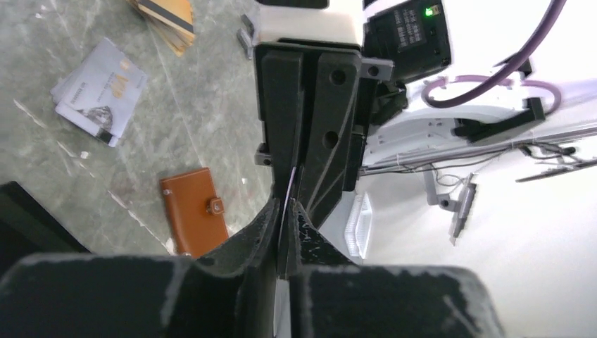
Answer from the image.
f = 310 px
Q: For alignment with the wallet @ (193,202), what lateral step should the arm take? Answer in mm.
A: 119 millimetres left, roughly.
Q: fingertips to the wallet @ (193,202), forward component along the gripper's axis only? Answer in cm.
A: Approximately 11.7 centimetres.
